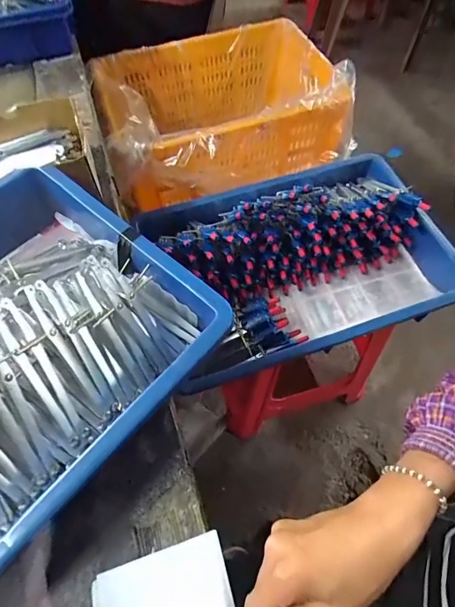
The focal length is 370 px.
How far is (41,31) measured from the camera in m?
0.56

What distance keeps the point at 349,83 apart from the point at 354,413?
73.8 cm

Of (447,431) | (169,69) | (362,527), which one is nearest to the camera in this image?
(362,527)

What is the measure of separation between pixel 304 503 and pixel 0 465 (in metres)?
0.79

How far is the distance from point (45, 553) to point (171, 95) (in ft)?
3.05

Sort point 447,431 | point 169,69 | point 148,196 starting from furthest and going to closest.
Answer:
point 169,69, point 148,196, point 447,431

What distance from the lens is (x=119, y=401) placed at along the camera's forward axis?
0.30m

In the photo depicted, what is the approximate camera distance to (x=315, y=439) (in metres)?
0.91

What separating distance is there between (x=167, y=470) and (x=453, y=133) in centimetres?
144.3

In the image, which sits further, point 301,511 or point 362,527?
point 301,511

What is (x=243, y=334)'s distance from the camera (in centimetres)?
49.7

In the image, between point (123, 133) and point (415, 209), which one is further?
point (123, 133)

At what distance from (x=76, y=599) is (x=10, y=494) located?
0.10m

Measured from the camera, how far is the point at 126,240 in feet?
1.13

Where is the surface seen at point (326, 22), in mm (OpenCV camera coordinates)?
(431, -1225, 1608)

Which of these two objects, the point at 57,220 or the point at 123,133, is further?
the point at 123,133

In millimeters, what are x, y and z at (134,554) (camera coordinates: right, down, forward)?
(-73, 197, 289)

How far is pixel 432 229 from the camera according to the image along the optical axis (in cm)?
53.4

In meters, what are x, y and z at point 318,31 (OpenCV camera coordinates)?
(0.421, -1.257, 1.701)

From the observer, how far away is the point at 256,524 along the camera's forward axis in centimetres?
83.8

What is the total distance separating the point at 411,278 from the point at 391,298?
51 millimetres

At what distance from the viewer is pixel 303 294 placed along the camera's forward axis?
570 millimetres

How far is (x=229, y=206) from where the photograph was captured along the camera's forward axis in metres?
0.58
